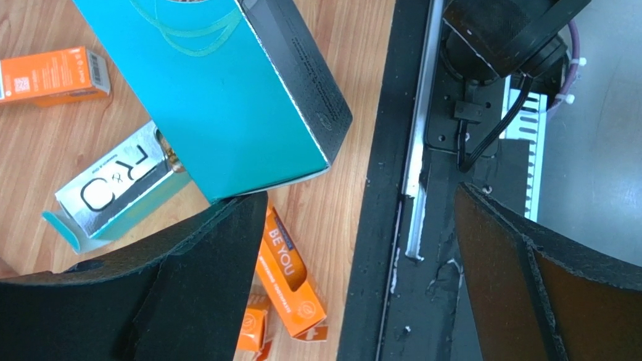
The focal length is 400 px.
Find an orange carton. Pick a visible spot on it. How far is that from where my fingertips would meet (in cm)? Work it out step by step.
Where the fingertips would meet: at (359, 193), depth ≈ 14.9 cm
Orange carton: at (55, 78), depth ≈ 33.8 cm
Forward = object depth − fingertip depth = 33.8 − 14.9 = 18.9 cm
Right of the fingertips ≈ -26.0 cm
Down from the fingertips ≈ -7.4 cm
Straight-line distance = √(forward² + right² + down²) = √(18.9² + (-26.0)² + (-7.4)²) = 33.0 cm
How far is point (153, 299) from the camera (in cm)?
6.8
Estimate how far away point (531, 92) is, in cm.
40.3
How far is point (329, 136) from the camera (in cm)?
11.9
